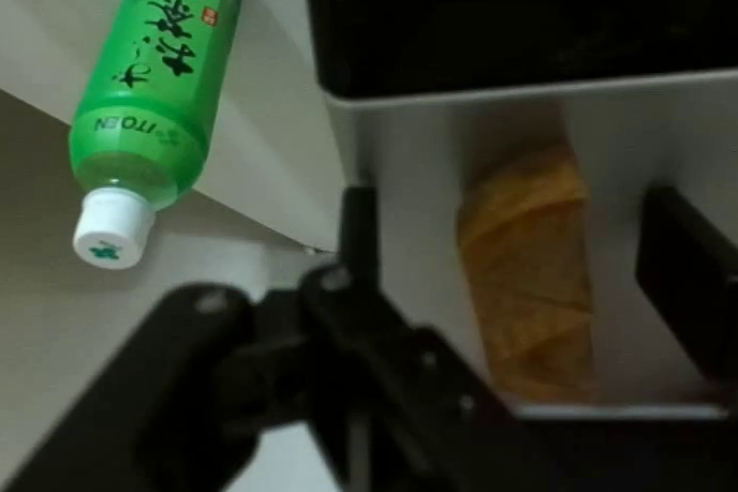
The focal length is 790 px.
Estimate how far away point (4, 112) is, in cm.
79.0
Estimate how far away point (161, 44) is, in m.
0.409
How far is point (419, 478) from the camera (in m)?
0.083
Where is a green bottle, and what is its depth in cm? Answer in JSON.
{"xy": [150, 99], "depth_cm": 38.5}
